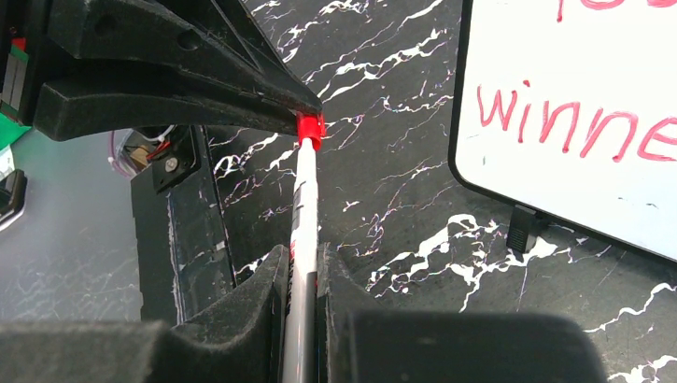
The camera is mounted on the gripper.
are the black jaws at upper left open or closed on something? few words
closed on something
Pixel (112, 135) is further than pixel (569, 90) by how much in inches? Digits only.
14.6
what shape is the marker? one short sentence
It is a long, thin cylinder.
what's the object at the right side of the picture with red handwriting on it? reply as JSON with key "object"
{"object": "whiteboard"}
